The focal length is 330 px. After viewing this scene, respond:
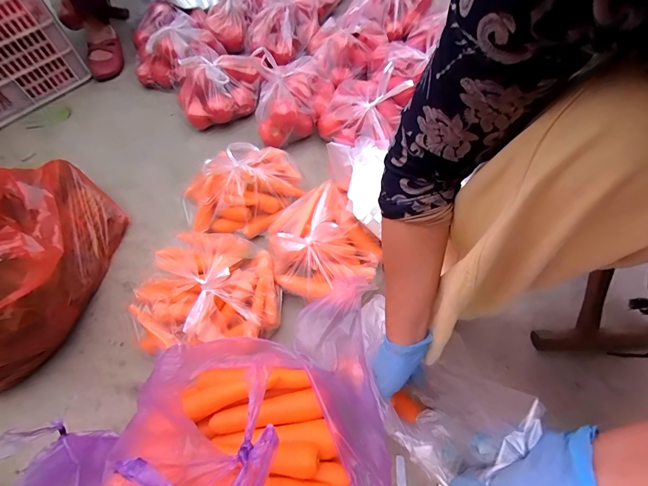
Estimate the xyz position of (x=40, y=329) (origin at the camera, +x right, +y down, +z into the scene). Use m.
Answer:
(-0.465, 0.142, 0.543)

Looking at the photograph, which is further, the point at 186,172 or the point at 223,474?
the point at 186,172

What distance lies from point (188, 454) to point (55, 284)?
0.430 metres

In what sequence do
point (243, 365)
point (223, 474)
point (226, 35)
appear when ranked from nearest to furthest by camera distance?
point (223, 474)
point (243, 365)
point (226, 35)

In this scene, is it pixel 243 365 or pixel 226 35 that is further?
pixel 226 35

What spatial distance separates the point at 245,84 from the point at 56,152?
0.533 meters

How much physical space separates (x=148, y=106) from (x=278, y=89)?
0.427m

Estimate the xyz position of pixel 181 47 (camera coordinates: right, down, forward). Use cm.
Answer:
(-38.9, -53.5, 90.6)

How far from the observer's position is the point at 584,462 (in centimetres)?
25.4

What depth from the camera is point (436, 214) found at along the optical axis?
0.356 meters

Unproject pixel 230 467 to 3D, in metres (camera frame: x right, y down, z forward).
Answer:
(-0.076, 0.183, 0.270)

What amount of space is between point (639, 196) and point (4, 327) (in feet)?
2.384

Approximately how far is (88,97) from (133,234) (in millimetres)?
514

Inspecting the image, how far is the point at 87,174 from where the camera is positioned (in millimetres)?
831

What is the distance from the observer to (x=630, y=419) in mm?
549

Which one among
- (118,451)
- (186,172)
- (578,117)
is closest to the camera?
(578,117)

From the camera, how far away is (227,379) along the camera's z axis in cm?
41.3

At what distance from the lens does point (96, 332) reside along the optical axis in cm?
64.1

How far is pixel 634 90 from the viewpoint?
19.7cm

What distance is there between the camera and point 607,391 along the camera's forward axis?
578 mm

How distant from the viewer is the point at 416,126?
1.040 ft

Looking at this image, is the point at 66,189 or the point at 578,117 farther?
the point at 66,189

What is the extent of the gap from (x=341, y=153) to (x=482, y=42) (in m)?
0.437
